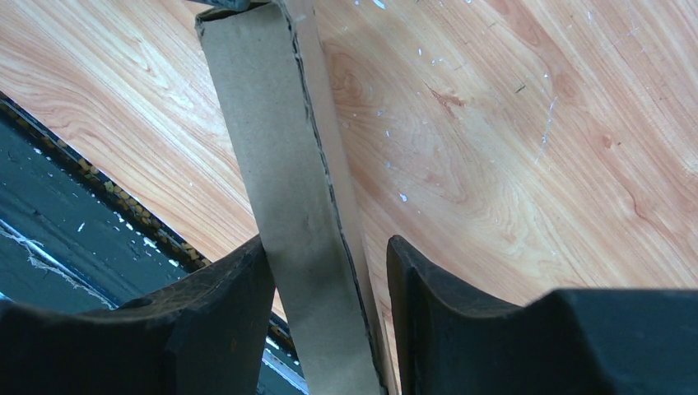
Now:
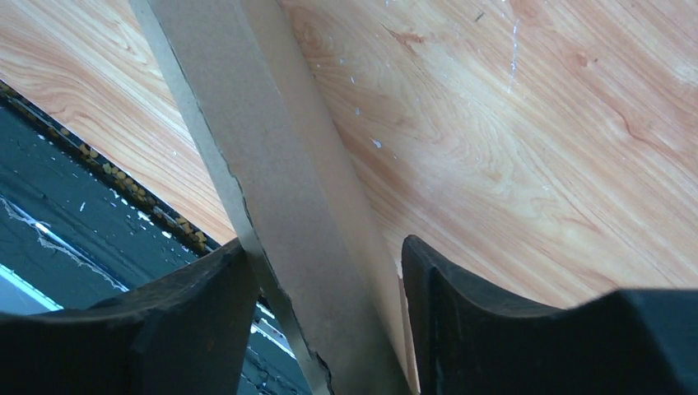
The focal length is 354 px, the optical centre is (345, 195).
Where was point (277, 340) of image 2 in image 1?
[279, 368]
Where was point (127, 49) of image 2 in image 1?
[147, 71]
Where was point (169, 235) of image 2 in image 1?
[176, 264]
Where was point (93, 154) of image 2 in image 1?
[94, 170]
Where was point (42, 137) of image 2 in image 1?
[38, 150]
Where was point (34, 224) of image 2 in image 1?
[24, 242]
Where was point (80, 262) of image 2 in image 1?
[75, 285]
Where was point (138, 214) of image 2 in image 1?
[144, 240]
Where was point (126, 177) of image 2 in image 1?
[129, 197]
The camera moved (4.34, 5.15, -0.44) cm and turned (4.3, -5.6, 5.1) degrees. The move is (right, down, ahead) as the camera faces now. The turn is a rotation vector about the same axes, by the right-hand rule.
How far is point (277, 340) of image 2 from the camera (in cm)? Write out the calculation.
In image 1: (279, 368)
Lens distortion: small
With the camera's turn undone = (279, 368) rotated by (-4.3, 5.6, -5.1) degrees = (329, 404)
Parallax in y = 404 - 340 = 64 px
Pixels from centre = 404 - 195 = 209 px
Depth = (focal length * move down - pixels from centre * move ahead) / parallax = (354 * 5.15 - 209 * (-0.44)) / 64 = (1823.1 - (-91.96)) / 64 = 1915.06 / 64 = 29.9 cm
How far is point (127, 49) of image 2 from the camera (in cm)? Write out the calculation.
In image 1: (147, 71)
Lens distortion: small
With the camera's turn undone = (147, 71) rotated by (-4.3, 5.6, -5.1) degrees = (185, 120)
Parallax in y = 120 - 49 = 71 px
Pixels from centre = 120 - 195 = -75 px
Depth = (focal length * move down - pixels from centre * move ahead) / parallax = (354 * 5.15 - (-75) * (-0.44)) / 71 = (1823.1 - 33) / 71 = 1790.1 / 71 = 25.2 cm
